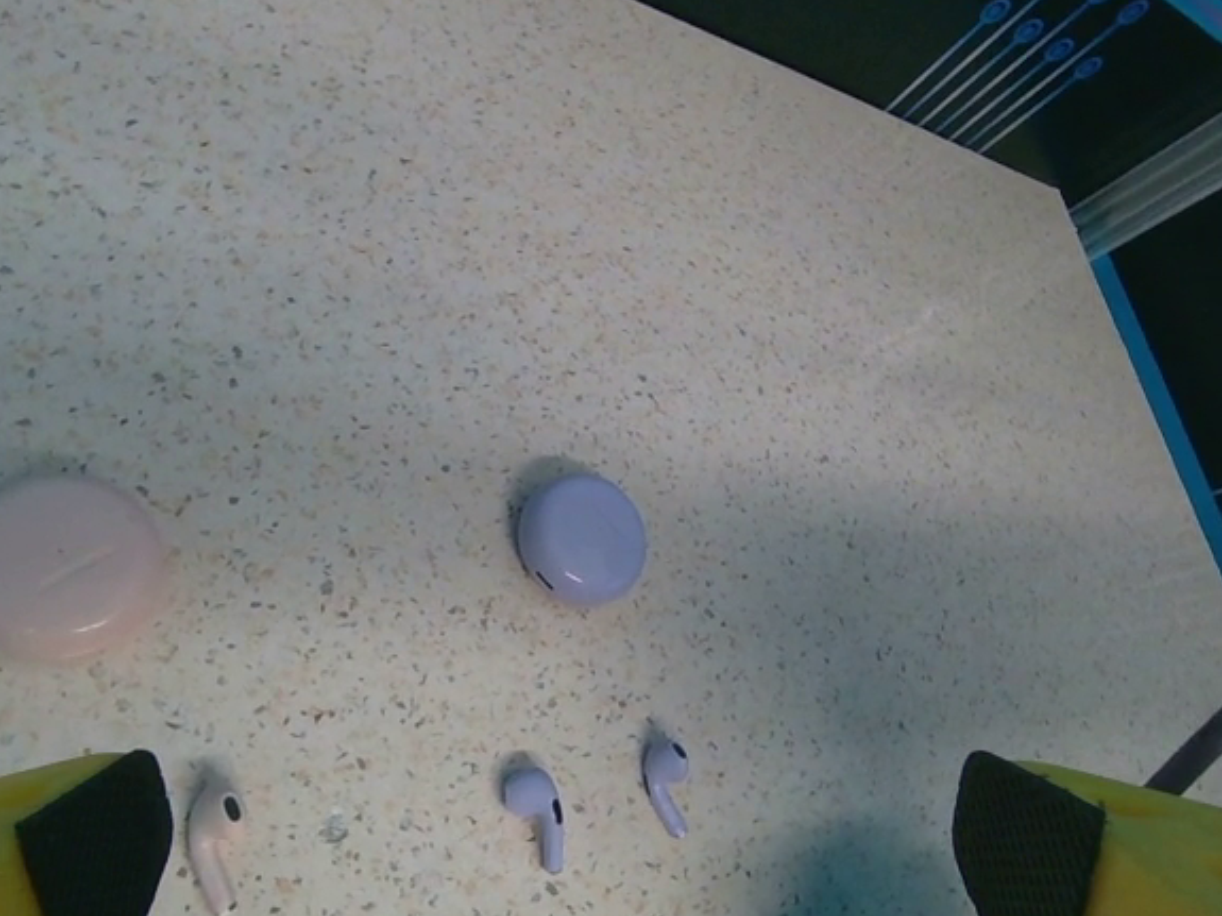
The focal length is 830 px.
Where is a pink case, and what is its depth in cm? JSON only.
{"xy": [56, 568], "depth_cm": 20.6}
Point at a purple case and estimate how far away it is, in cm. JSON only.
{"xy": [581, 538], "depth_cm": 29.0}
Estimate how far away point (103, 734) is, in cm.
21.5
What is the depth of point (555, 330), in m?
0.348
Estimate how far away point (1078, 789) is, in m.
0.080
